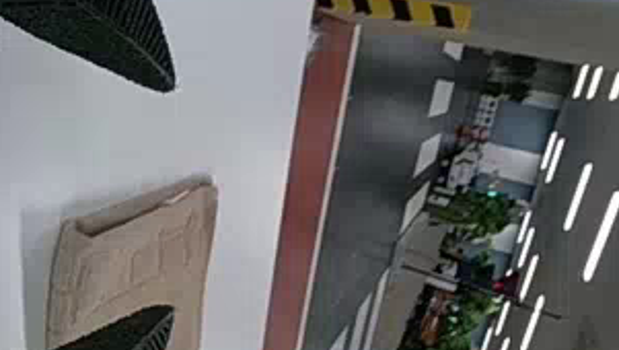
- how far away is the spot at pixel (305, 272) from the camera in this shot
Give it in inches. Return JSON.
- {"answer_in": 130.2}
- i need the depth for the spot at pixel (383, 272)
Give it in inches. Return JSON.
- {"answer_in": 257.6}
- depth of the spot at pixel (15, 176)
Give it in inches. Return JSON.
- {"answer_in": 11.1}
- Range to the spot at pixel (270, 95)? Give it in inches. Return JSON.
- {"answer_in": 20.2}
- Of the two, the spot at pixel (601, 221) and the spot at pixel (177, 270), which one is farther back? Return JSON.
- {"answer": "spot at pixel (601, 221)"}
